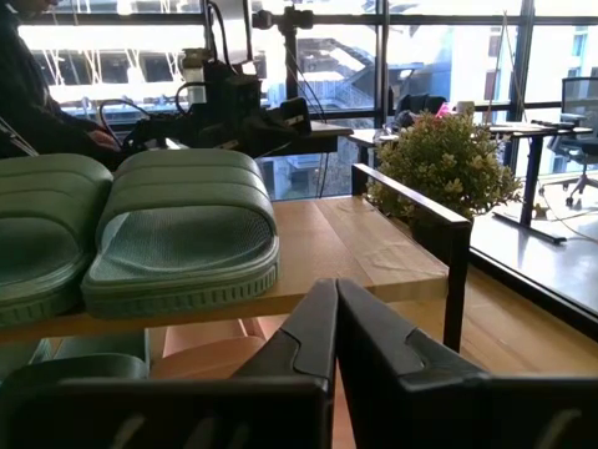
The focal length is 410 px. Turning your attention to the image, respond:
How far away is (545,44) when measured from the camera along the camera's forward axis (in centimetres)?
377.9

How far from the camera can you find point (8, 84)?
2.067ft

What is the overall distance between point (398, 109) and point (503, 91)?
1141mm

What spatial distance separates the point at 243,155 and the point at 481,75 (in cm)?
411.1

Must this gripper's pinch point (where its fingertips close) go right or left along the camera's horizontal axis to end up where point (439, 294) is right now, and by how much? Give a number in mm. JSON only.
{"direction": "right", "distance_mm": 71}

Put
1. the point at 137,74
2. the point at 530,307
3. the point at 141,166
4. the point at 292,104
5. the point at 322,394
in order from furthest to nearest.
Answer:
the point at 137,74, the point at 292,104, the point at 530,307, the point at 141,166, the point at 322,394

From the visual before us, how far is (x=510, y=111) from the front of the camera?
3931 mm

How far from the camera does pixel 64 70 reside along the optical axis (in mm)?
3006

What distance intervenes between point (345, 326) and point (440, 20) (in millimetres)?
4105

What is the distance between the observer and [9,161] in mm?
275

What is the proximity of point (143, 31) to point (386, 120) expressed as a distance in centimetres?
213.6

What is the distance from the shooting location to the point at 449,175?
1.594 ft

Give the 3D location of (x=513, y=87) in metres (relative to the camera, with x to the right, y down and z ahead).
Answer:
(2.052, -1.303, 3.868)

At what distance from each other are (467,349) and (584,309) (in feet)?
0.50

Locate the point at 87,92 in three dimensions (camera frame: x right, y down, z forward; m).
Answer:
(-1.605, -0.999, 3.078)

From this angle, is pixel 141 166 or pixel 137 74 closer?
pixel 141 166

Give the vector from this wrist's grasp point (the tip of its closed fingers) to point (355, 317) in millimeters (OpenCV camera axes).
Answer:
(1, 0, -27)

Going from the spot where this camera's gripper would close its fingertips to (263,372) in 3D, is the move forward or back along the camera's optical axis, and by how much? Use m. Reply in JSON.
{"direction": "back", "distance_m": 0.049}

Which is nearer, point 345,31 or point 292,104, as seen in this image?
point 292,104

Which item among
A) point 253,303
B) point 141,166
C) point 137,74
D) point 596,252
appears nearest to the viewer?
point 253,303

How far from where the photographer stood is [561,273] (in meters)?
2.39

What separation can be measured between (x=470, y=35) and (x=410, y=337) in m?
4.25

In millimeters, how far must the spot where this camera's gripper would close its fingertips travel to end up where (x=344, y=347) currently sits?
22

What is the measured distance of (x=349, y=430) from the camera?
11.41 inches

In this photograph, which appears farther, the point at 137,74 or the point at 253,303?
the point at 137,74

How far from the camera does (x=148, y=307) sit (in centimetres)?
20.5

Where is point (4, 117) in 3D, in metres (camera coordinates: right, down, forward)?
(-0.465, -0.168, 0.637)
